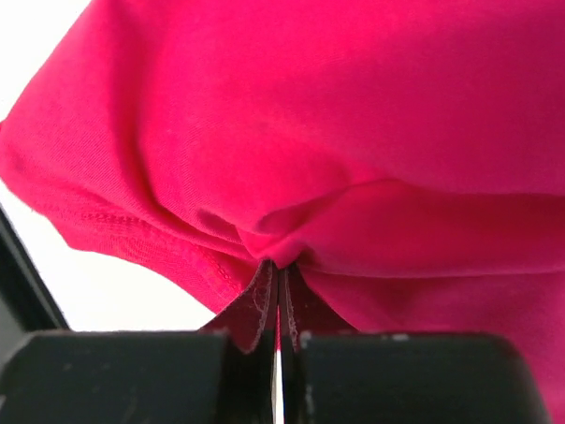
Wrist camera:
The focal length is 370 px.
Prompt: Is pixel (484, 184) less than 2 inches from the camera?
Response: Nope

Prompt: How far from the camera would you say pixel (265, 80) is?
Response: About 4.3 inches

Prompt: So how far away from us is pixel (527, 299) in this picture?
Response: About 4.8 inches

